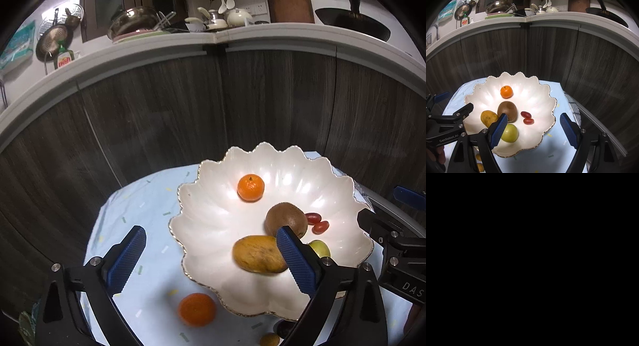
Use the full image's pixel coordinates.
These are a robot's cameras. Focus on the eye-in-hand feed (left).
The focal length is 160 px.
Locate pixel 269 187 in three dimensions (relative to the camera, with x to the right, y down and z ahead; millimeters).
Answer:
(107, 12, 288)

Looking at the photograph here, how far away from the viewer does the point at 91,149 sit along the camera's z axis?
323 mm

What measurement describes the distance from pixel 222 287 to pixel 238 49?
0.562 m

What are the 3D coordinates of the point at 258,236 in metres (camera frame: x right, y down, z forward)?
(0.059, 0.070, 0.192)

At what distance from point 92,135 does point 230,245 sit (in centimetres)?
38.5

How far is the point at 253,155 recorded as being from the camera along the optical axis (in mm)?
293

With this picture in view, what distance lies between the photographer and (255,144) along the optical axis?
560mm

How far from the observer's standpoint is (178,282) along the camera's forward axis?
190mm

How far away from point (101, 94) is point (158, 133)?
204 mm

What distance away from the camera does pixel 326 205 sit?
227 mm

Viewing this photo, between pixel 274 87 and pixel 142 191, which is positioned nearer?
pixel 142 191

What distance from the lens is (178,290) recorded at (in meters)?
0.180

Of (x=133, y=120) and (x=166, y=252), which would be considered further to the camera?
(x=133, y=120)

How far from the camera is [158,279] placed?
0.633ft

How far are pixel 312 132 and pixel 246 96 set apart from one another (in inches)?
9.24

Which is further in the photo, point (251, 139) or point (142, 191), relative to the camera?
point (251, 139)

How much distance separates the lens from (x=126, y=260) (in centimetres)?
7.4
